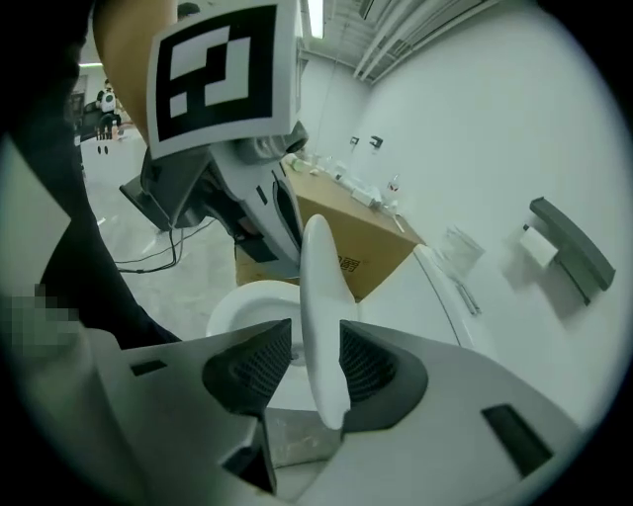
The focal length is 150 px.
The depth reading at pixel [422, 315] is 10.8 inches.
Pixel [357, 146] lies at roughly 82.7 inches from the camera.
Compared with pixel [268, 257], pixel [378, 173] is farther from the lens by 44.9 inches.
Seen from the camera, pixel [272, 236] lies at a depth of 3.9 inches.
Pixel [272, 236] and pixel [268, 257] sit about 0.9 inches from each other.
